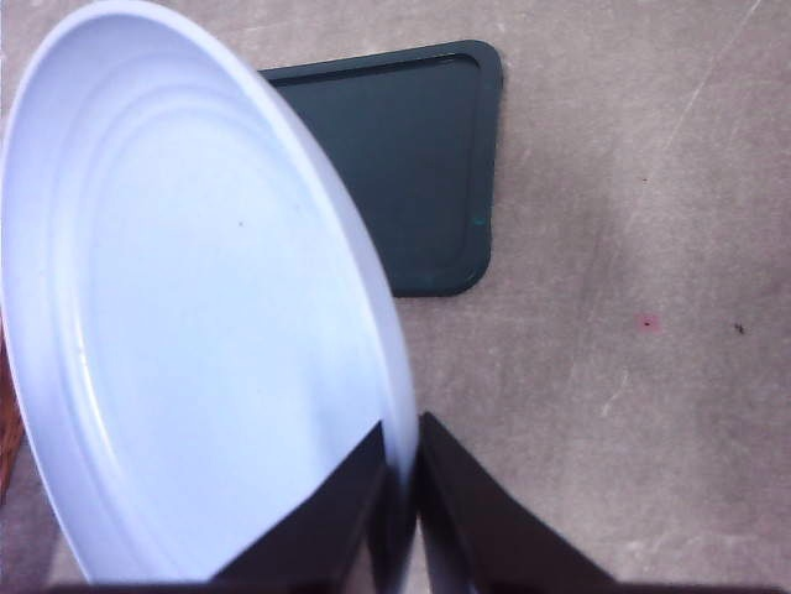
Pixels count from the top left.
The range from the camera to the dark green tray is 33 centimeters.
